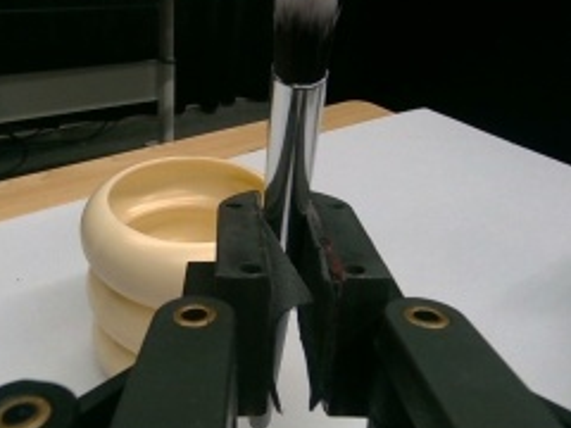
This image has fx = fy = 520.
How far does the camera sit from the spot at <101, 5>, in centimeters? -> 153.7 centimeters
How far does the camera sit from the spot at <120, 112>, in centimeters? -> 214.0 centimeters
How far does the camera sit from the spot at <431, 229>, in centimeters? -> 43.0 centimeters
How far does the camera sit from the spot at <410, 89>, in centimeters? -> 146.2 centimeters
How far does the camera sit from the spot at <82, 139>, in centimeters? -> 202.6 centimeters
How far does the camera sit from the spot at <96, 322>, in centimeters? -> 25.5 centimeters
